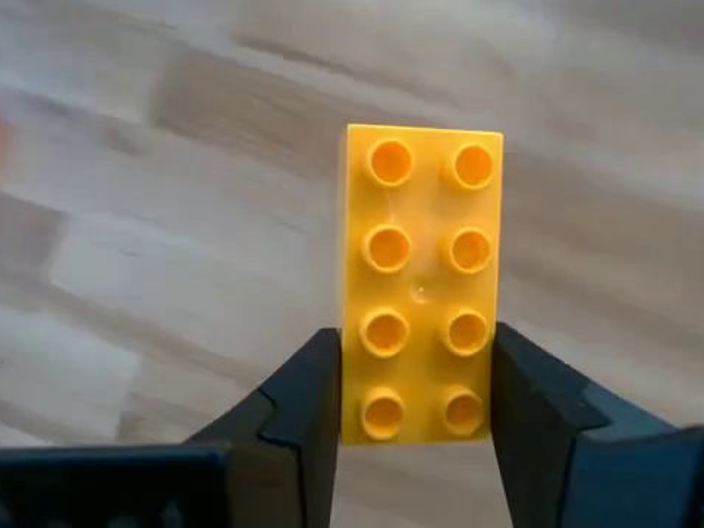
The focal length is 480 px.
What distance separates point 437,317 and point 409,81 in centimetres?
13.2

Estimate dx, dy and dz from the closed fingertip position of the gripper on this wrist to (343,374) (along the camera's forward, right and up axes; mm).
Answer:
(-18, -14, -3)

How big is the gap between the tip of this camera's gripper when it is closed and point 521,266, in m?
0.092

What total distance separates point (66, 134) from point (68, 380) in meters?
0.102

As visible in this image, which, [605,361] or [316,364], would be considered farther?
[605,361]

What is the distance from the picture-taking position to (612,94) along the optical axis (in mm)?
186

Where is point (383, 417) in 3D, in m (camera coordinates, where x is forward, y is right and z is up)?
(0.092, 0.006, -0.030)

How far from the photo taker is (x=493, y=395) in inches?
3.52

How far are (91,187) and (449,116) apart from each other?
0.150 m

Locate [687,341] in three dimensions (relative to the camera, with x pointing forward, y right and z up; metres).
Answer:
(0.175, 0.127, -0.029)

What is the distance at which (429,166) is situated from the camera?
0.090 m

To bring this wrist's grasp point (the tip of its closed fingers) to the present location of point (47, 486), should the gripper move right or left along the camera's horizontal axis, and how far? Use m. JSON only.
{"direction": "left", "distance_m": 0.036}

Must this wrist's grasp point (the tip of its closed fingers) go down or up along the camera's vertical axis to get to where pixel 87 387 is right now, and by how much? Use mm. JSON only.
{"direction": "down", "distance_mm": 31}

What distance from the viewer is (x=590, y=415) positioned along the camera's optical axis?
0.211 feet

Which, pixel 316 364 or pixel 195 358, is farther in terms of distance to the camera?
pixel 195 358

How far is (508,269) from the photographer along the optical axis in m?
0.182

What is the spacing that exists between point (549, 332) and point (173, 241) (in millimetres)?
152

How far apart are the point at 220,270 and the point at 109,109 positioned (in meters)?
0.085

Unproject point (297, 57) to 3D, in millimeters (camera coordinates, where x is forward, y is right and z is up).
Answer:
(197, -23, 85)

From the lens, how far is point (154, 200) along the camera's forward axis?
19.6cm

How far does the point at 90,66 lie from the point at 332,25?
0.105 meters

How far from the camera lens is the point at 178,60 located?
0.201 meters

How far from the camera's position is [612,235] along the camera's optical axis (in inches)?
7.12

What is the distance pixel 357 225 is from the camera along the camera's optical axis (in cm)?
9.0

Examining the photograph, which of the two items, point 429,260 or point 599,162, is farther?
point 599,162
